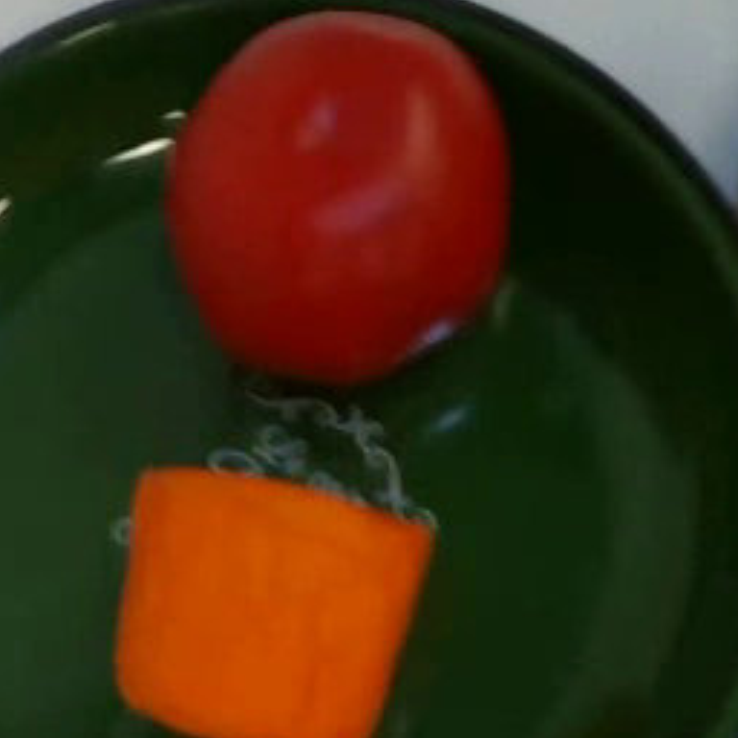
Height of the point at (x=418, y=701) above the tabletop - 0.0 cm
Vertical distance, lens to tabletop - 37.1 cm
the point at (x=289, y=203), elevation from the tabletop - 6.2 cm
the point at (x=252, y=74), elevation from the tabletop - 6.0 cm
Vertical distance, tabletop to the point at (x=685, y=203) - 3.2 cm
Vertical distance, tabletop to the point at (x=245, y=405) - 0.0 cm
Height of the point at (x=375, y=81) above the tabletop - 6.3 cm
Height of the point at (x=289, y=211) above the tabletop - 6.2 cm
